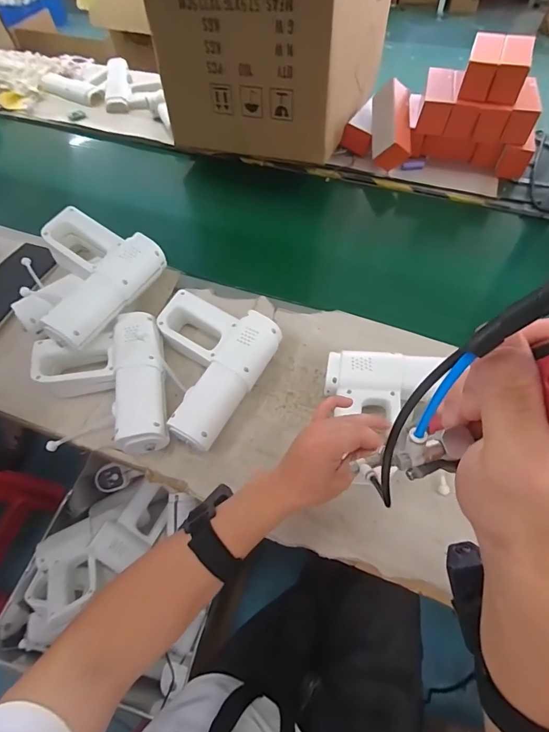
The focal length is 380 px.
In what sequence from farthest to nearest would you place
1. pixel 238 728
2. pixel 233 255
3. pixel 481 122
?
1. pixel 233 255
2. pixel 481 122
3. pixel 238 728

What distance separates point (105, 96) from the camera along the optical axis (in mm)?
1085

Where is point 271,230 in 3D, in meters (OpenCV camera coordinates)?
(-0.009, -0.417, 1.164)

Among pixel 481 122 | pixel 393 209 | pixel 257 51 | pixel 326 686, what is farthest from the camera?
pixel 393 209

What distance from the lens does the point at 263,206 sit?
1099 mm

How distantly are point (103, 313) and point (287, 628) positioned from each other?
539 mm

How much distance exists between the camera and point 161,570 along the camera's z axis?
13.89 inches

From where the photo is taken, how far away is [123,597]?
1.113 feet

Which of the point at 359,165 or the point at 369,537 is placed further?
the point at 359,165

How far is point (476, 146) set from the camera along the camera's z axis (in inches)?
32.65

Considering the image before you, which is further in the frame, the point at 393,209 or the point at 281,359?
the point at 393,209

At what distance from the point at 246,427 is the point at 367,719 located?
1.309 ft

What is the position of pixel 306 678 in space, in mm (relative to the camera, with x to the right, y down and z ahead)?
(43, 423, 512)

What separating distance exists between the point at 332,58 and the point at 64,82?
0.989 metres

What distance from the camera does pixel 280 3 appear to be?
2.108 ft

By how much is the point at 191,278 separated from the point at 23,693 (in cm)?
58.8

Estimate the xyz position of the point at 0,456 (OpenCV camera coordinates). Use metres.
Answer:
(-0.828, 0.274, 1.142)

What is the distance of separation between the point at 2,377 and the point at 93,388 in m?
0.150

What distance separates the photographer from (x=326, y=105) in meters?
0.731

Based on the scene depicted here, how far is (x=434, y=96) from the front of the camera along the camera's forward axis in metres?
0.825

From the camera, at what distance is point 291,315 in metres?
0.640

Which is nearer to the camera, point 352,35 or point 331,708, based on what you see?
point 331,708

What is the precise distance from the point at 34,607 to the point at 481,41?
144.9 cm
